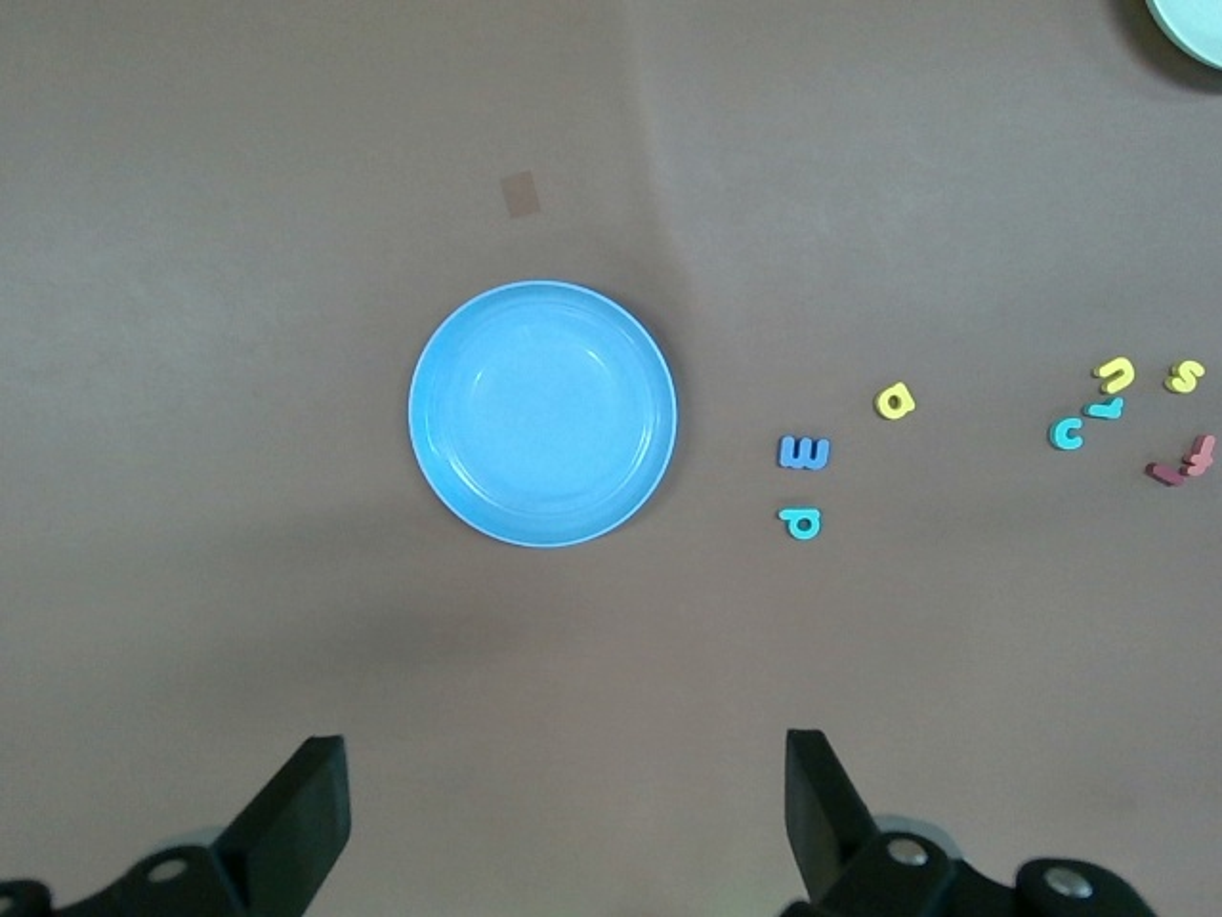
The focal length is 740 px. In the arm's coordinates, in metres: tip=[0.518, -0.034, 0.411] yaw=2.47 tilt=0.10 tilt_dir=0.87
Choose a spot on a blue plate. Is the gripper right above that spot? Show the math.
Blue plate: pixel (541, 415)
Going straight down, the gripper lands at: (605, 449)
Gap right in the picture: about -0.047 m
Gap up in the picture: about 0.027 m
Picture right, in the arm's axes = (cos(yaw), sin(yaw)) = (cos(2.47), sin(2.47)) = (-0.783, 0.622)
Picture up, in the arm's axes = (-sin(yaw), cos(yaw)) = (-0.622, -0.783)
Move = gap right * picture right + gap up * picture up = -0.047 * (-0.783, 0.622) + 0.027 * (-0.622, -0.783) = (0.020, -0.050) m
Target = tip + move = (0.518, -0.034) + (0.020, -0.050) = (0.538, -0.084) m
Length of the move = sqrt(0.020^2 + (-0.050)^2) = 0.054 m
Lined up (within 0.02 m)? 0.054 >= 0.02, so no
